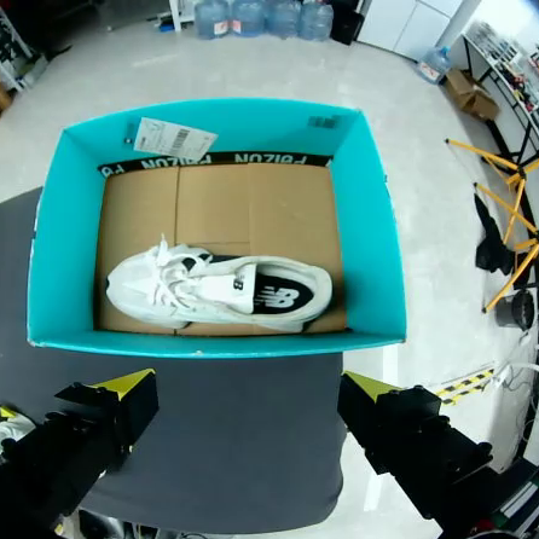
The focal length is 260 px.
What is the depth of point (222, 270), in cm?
27.2
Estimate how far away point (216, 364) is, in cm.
35.8
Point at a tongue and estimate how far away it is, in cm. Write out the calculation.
Position in the image: (232, 289)
Edges: (199, 284), (253, 289)
Span in pixels = √((253 - 199)² + (289 - 284)²) = 54 px
Real span ≈ 5.9 cm
Depth = focal length · real span / span in pixels = 260 · 5.9 / 54 = 28.4 cm
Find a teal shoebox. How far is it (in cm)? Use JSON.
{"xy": [254, 129], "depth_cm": 30.3}
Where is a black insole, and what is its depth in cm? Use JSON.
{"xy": [278, 295], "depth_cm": 32.1}
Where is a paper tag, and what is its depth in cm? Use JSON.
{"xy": [163, 138], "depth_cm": 30.5}
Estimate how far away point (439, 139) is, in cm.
132.1
